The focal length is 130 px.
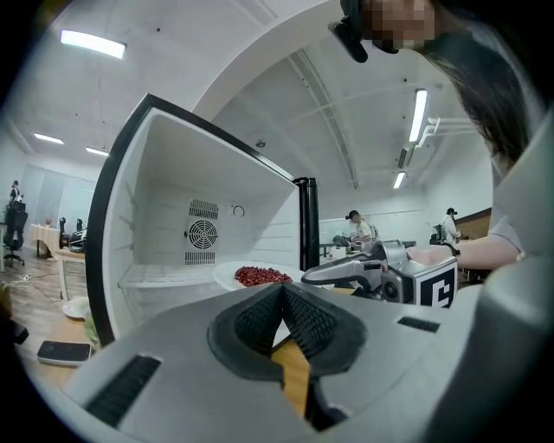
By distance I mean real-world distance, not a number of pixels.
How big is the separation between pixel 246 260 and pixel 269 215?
0.185 metres

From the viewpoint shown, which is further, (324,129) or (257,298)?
(324,129)

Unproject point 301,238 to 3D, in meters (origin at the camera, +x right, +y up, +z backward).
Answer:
(0.067, -0.051, -0.370)

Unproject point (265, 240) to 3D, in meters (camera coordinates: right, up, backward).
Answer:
(-0.043, -0.064, -0.423)

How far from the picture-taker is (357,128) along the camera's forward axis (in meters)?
2.150

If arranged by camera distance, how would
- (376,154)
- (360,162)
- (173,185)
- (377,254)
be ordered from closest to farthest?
(377,254) < (173,185) < (376,154) < (360,162)

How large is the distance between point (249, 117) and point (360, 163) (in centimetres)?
317.7

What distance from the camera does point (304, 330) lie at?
0.247 feet

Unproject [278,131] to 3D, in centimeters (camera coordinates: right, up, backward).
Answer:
(-0.3, 190.1, -247.6)

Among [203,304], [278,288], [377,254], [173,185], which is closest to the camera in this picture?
[203,304]

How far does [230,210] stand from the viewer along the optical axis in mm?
431

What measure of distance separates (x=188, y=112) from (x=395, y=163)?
480.2cm

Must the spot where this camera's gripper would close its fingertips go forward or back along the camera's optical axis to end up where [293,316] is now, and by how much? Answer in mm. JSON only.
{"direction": "back", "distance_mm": 21}

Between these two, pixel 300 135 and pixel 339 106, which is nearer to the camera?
pixel 339 106

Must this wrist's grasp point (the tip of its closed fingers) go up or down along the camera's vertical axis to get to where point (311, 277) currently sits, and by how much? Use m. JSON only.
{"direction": "down", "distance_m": 0.026}

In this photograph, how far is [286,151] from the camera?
307.9 centimetres

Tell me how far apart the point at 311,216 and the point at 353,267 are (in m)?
0.224

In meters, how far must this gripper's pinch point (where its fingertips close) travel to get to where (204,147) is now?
0.245

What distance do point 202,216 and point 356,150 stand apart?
145.68 inches

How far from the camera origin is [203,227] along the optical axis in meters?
0.351

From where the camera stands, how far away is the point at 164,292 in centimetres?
14.1

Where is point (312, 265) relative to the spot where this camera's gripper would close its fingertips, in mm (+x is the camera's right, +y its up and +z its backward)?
(86, -71, -237)

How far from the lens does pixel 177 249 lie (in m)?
0.290

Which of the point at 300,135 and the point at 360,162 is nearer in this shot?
the point at 300,135

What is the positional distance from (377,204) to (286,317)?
5.436m

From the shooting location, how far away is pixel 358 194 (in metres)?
4.475

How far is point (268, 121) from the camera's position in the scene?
87.29 inches
